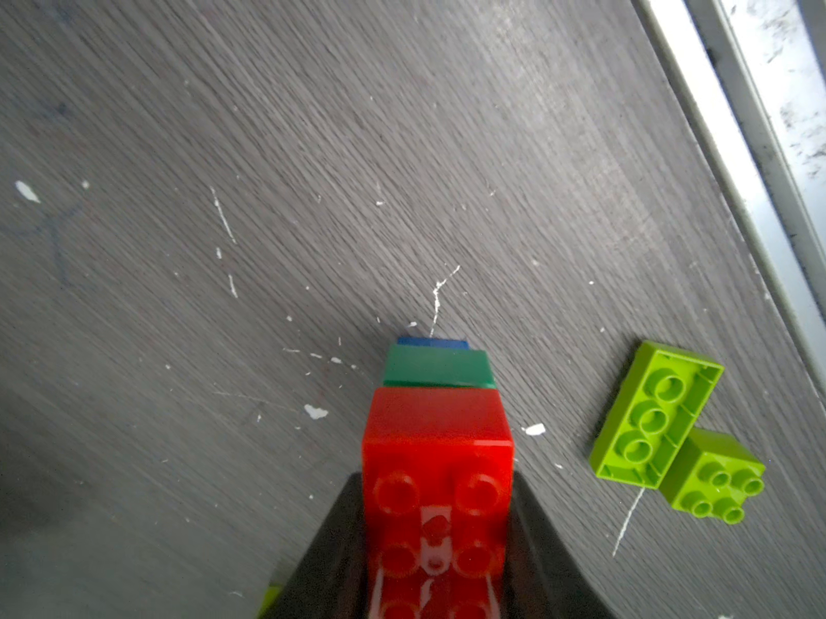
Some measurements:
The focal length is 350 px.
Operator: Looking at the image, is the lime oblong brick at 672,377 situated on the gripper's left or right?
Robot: right
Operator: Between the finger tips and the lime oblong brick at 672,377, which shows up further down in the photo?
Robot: the finger tips
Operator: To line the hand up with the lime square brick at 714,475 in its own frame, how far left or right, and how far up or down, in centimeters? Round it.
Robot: 12 cm to the right; 5 cm down
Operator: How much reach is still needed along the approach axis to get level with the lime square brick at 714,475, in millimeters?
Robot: 40 mm
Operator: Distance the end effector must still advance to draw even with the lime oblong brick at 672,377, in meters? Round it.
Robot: 0.06 m
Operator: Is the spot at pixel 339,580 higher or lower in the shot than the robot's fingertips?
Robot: lower
